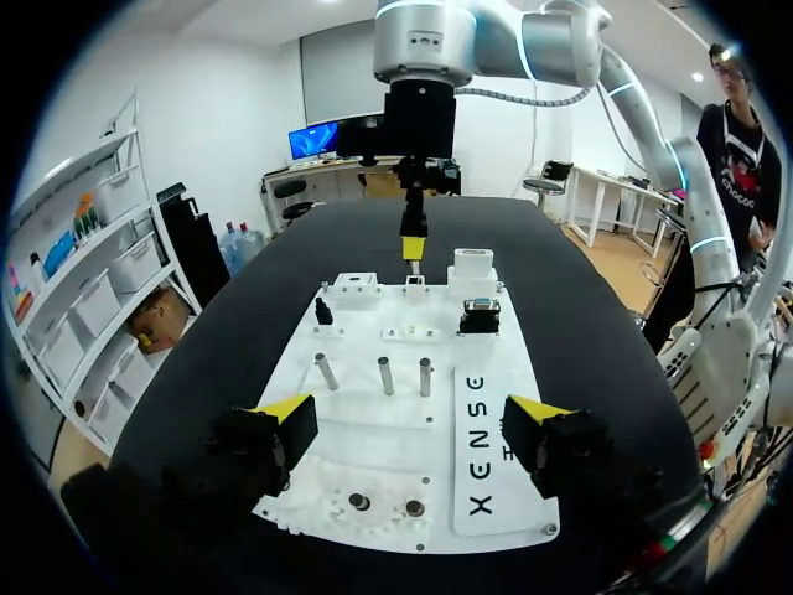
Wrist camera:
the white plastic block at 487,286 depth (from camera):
29 cm.
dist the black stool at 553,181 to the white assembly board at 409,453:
267 cm.
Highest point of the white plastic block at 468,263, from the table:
7 cm.
